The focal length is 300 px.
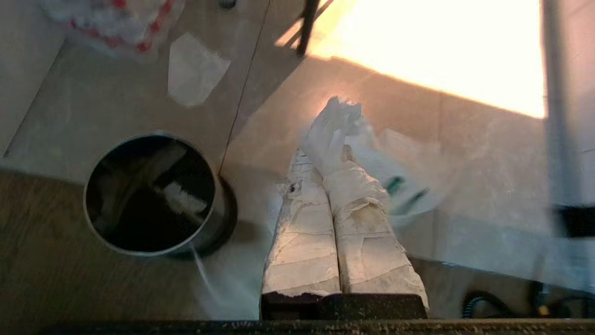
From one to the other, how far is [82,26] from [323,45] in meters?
0.666

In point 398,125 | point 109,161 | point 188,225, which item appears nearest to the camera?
point 109,161

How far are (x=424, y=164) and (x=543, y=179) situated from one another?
0.414m

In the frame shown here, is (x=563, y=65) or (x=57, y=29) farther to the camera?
(x=563, y=65)

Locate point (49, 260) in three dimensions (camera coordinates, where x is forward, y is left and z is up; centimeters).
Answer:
(68.6, 57.3, -20.9)

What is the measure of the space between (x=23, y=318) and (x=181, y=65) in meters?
0.712

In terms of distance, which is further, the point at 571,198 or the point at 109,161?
the point at 571,198

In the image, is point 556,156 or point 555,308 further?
point 556,156

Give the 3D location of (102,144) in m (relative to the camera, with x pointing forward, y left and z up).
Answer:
(0.775, 0.509, 0.065)

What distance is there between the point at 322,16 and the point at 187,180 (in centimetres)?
70.4

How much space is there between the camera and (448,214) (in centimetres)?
86.5

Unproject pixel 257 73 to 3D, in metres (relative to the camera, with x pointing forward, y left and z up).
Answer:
(0.905, 0.123, 0.291)

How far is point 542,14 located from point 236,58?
1203 mm

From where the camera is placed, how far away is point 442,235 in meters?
0.843

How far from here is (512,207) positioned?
90.7 centimetres

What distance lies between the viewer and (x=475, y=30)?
1.100 m

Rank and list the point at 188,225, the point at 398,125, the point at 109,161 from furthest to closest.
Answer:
the point at 398,125, the point at 188,225, the point at 109,161

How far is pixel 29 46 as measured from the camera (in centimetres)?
72.9

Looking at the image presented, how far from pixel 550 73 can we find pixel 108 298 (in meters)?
1.556

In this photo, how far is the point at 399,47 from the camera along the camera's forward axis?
40.14 inches

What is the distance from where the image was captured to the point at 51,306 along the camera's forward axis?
0.664 m

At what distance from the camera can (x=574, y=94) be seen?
955 millimetres

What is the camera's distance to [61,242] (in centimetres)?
69.9
